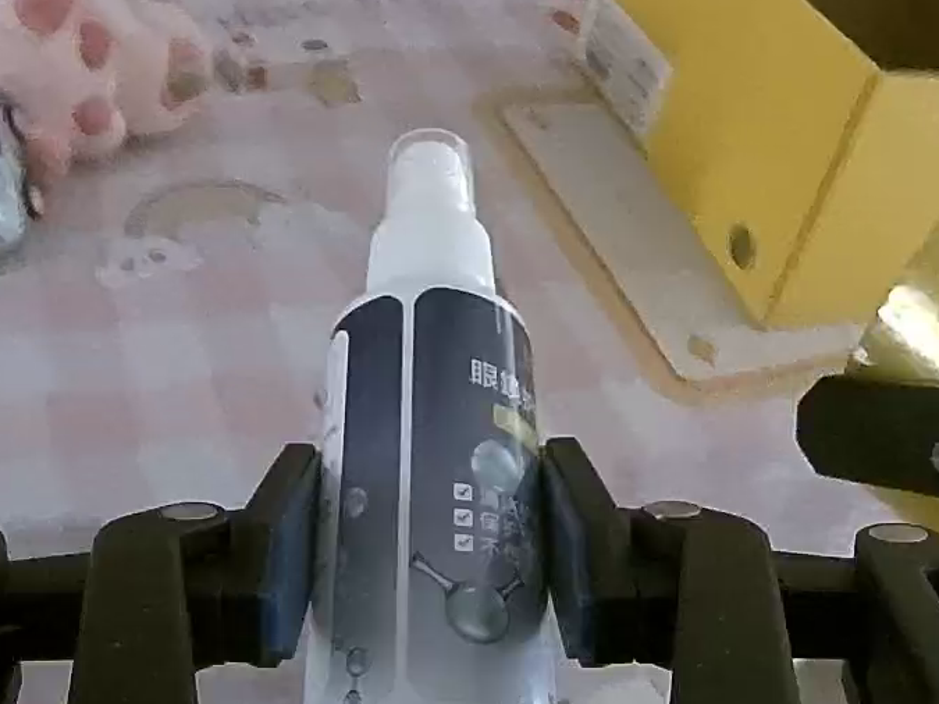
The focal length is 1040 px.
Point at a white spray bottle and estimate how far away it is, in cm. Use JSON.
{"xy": [431, 644], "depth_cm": 11.2}
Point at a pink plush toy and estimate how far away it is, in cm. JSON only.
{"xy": [99, 67], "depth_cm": 37.0}
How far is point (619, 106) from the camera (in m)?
0.506
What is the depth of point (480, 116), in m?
0.490
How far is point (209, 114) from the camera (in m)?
0.449
